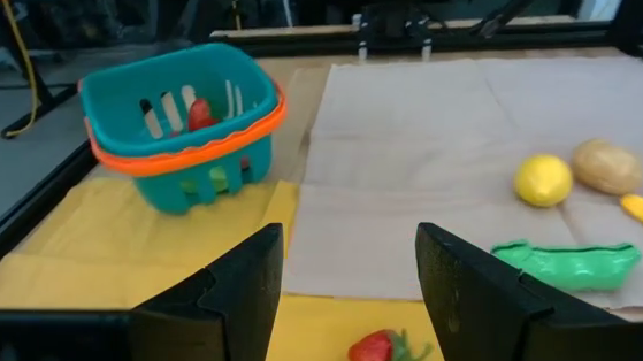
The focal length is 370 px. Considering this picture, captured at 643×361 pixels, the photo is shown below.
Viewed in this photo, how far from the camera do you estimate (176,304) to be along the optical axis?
6.2 centimetres

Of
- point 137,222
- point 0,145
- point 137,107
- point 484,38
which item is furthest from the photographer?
point 0,145

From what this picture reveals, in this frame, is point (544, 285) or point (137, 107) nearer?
point (544, 285)

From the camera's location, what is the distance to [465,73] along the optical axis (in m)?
0.554

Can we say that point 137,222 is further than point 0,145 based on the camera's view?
No

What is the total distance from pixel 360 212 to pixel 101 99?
0.317 meters

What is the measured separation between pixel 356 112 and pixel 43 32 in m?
3.834

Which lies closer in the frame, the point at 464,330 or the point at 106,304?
the point at 464,330

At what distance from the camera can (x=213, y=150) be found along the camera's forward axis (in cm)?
29.8

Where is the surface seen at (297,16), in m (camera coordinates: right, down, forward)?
(-0.062, -0.421, 0.946)

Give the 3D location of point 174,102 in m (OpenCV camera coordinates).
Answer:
(-0.192, -0.101, 0.480)

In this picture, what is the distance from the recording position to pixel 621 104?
0.452 metres

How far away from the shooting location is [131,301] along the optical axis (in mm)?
279

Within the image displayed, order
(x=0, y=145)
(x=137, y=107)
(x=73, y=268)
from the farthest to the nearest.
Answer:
(x=0, y=145), (x=137, y=107), (x=73, y=268)

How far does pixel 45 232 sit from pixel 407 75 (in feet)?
1.621

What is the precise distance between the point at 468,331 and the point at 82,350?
0.222 feet

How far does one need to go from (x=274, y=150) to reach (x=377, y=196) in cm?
14.3

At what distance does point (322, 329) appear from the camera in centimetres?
25.1

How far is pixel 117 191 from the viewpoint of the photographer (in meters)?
0.390

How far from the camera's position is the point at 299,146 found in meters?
0.435

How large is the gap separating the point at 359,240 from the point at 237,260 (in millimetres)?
239

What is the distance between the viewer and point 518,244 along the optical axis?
259mm

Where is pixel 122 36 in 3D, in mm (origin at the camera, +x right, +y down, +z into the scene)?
(-1749, -1269, 3215)
